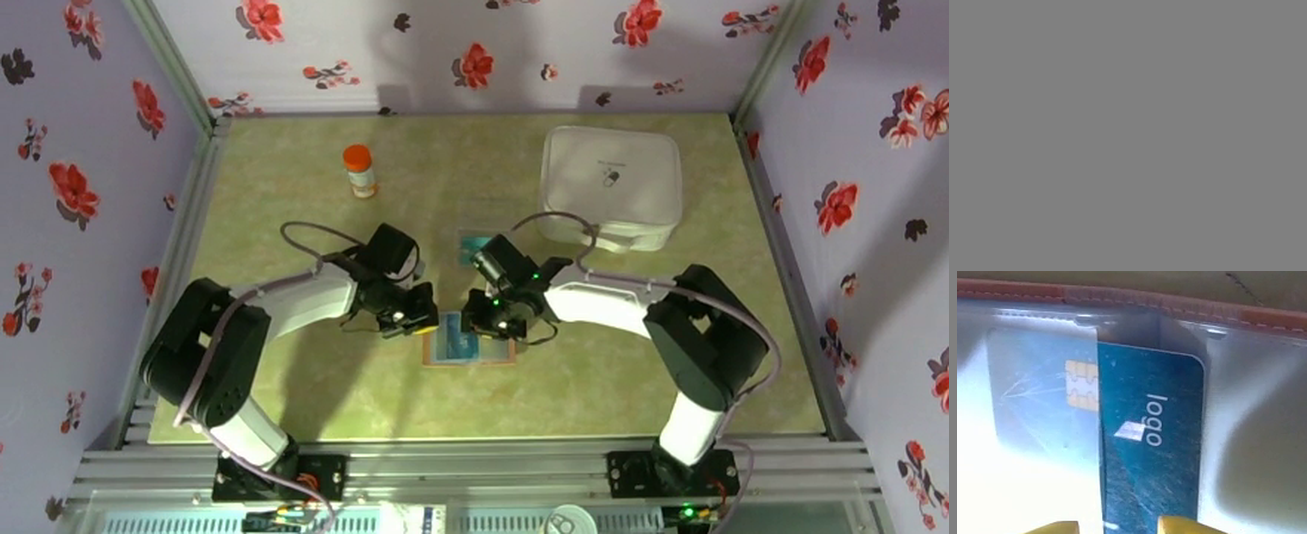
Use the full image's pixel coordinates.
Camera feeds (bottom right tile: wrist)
which nearer the spot at pixel [1005, 518] vs the spot at pixel [1206, 276]: the spot at pixel [1206, 276]
the pale card near [1030, 396] observed depth: 4 in
nearer to lens (the spot at pixel [1149, 271] / the spot at pixel [961, 408]): the spot at pixel [1149, 271]
the spot at pixel [1116, 392] depth from viewpoint: 4 in
estimated depth of the spot at pixel [995, 426]: 5 in
the spot at pixel [969, 421] distance from the pale card near [1030, 396]: 1 in
the spot at pixel [969, 421] camera distance: 5 in
